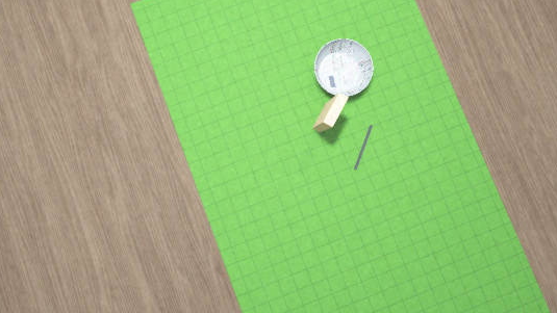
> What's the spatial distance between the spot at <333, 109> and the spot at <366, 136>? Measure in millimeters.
~252 millimeters
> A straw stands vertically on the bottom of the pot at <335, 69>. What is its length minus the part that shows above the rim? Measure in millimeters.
~63 millimeters
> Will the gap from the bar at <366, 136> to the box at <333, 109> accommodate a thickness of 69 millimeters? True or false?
true
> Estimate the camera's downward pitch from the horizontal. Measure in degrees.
~87 deg
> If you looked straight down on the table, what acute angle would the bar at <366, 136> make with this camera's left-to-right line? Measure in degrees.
~69 deg
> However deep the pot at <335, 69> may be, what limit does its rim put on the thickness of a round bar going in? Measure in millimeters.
~168 millimeters
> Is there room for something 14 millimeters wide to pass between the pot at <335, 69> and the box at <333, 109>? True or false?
true
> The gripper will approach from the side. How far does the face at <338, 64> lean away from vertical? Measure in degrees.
~90 deg
